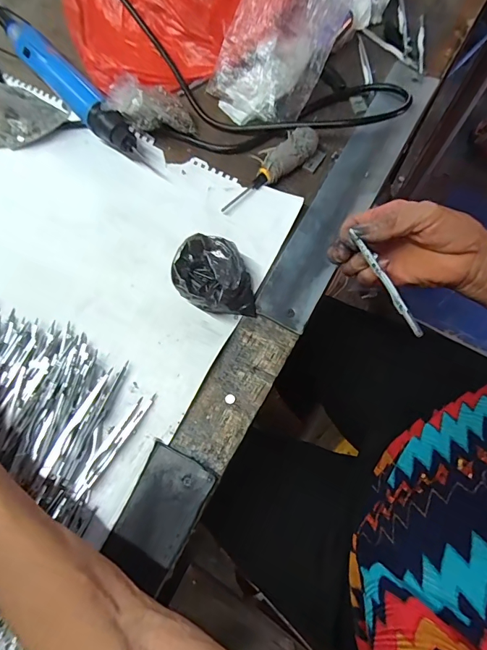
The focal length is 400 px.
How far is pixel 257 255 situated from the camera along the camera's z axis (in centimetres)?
39.3

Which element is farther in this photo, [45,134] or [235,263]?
[45,134]

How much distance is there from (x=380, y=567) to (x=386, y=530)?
0.046 meters

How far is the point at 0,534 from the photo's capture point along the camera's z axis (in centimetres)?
22.6

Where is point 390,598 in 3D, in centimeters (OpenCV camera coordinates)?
(7.8, 14.5, 20.7)

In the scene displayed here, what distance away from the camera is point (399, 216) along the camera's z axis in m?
0.323

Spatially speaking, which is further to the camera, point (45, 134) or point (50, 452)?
point (45, 134)

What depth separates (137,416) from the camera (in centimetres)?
33.7

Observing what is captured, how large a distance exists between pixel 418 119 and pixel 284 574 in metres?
0.502

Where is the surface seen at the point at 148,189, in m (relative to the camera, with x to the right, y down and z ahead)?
(-0.097, -0.138, 0.422)

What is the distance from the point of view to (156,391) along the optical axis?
34.7cm

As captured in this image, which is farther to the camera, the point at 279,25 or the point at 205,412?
the point at 279,25

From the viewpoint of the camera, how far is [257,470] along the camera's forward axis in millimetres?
505

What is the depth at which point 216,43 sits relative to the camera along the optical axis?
468 mm

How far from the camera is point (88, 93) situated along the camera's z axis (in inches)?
16.67

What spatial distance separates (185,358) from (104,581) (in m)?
0.178

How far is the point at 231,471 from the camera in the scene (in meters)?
0.503

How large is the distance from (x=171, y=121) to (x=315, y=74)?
6.31 inches

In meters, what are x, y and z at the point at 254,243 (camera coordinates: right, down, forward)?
(0.010, -0.078, 0.398)

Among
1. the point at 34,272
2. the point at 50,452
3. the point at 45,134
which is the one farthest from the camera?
the point at 45,134

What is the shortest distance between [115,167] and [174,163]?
0.062 m

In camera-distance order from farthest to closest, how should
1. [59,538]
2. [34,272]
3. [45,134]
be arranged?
1. [45,134]
2. [34,272]
3. [59,538]

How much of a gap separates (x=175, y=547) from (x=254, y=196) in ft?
1.066
